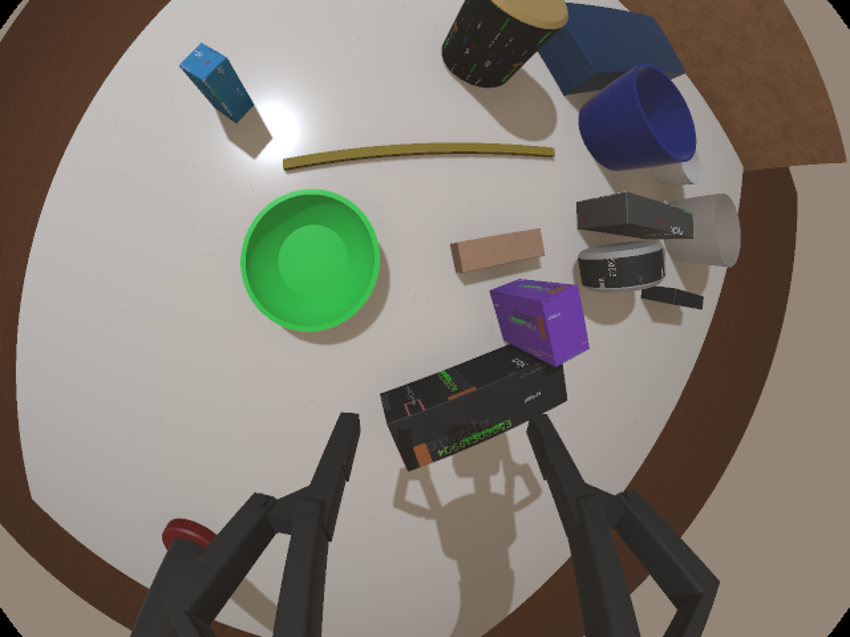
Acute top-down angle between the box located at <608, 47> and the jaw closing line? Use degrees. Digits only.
28

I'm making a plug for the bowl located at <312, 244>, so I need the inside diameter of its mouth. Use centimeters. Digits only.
10

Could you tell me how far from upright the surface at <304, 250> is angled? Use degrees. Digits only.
90

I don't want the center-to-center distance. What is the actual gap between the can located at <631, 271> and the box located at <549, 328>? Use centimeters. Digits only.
5

